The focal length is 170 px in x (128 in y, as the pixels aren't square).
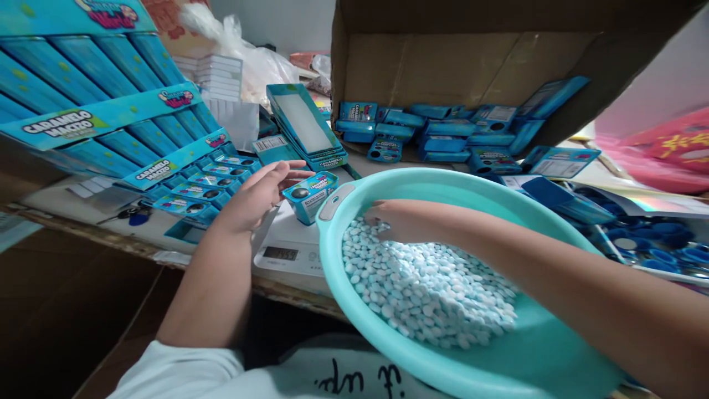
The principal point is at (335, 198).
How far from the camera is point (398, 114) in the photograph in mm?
426

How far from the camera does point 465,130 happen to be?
0.384 m

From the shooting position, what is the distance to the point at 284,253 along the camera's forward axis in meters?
0.281

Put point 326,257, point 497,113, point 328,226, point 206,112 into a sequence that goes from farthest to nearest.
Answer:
1. point 497,113
2. point 206,112
3. point 328,226
4. point 326,257

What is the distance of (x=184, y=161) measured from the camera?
0.313 m

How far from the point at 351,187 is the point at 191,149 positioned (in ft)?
1.021

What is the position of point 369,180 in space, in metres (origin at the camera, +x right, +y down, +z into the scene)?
(0.052, -0.037, 0.261)

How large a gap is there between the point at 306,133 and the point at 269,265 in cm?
38.6

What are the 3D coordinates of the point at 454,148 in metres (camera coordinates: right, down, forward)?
(0.276, -0.156, 0.401)

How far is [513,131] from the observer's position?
402mm

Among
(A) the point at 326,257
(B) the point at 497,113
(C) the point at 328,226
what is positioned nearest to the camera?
(A) the point at 326,257

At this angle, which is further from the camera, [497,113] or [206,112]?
[497,113]

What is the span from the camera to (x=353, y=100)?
1.689 feet

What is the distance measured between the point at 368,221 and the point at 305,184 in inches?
5.33

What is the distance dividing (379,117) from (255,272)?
57.2 cm

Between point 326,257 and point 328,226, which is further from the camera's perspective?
point 328,226

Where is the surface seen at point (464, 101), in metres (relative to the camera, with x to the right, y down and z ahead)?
(0.343, -0.343, 0.458)

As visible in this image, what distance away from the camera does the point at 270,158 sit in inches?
16.14

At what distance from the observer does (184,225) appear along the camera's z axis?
0.309m

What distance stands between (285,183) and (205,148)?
211 millimetres

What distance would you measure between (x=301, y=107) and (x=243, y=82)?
266 mm

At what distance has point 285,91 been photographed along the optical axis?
15.69 inches

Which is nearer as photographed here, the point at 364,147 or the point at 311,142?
the point at 311,142
